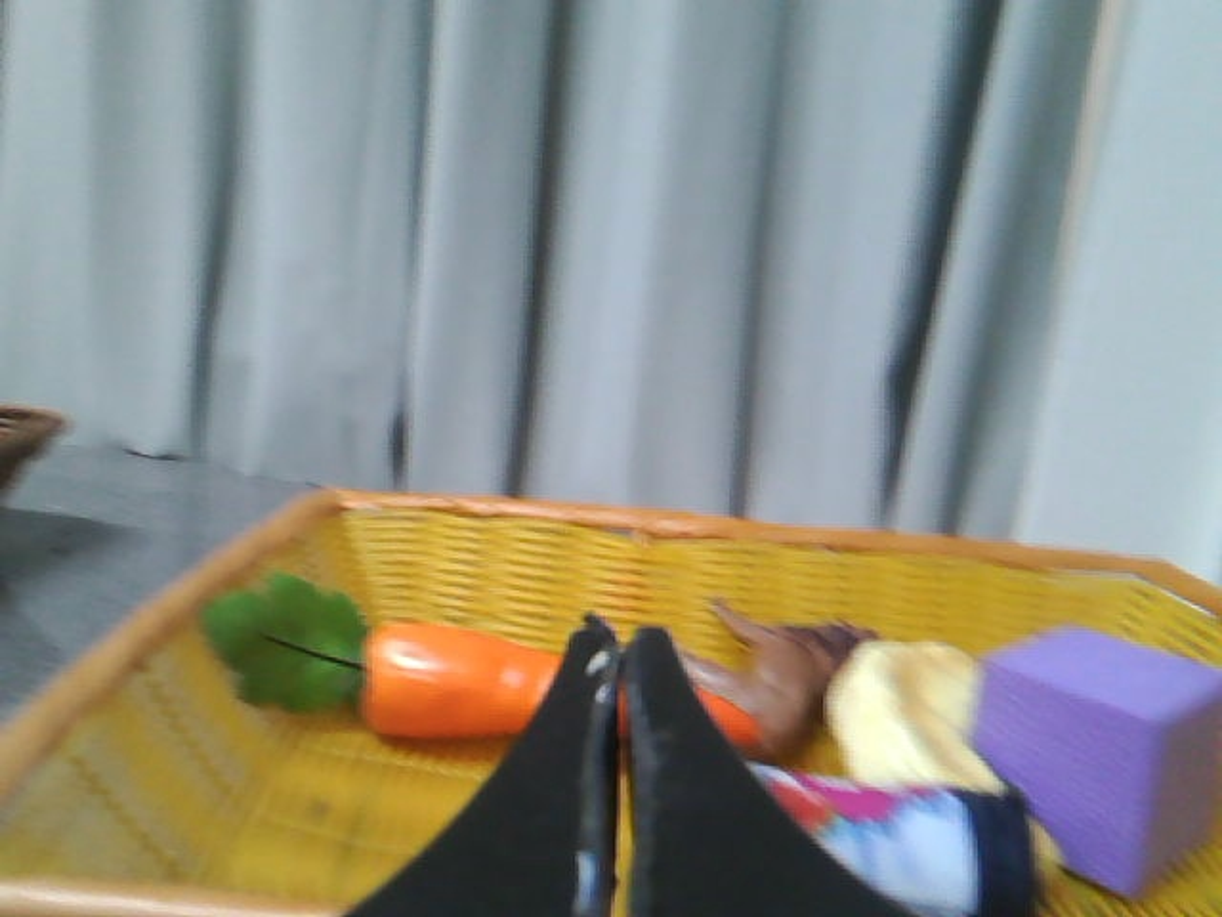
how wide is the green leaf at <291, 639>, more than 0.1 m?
No.
